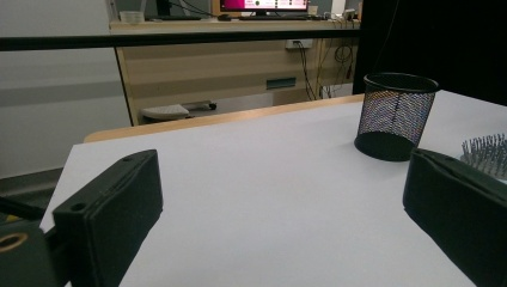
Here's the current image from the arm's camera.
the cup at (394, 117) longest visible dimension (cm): 12.6
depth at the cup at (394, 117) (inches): 12.5
